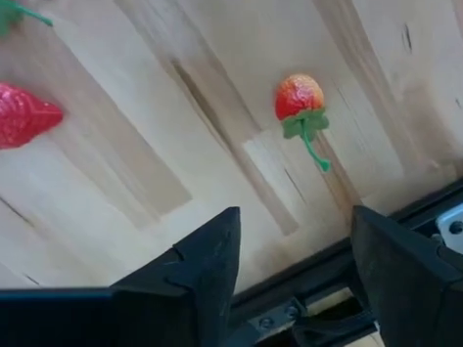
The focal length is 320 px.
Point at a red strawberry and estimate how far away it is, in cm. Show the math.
Position in the image: (15, 111)
Opposite edges: (15, 87), (15, 147)
Apparent size = 147 - 87 = 60 px
True size ≈ 2.8 cm
Distance = focal length · true size / apparent size = 320 · 2.8 / 60 = 14.9 cm
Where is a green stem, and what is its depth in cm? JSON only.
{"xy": [309, 146], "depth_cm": 18.5}
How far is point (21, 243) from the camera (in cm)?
20.2
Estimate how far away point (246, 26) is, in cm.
15.8
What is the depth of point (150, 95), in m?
0.169
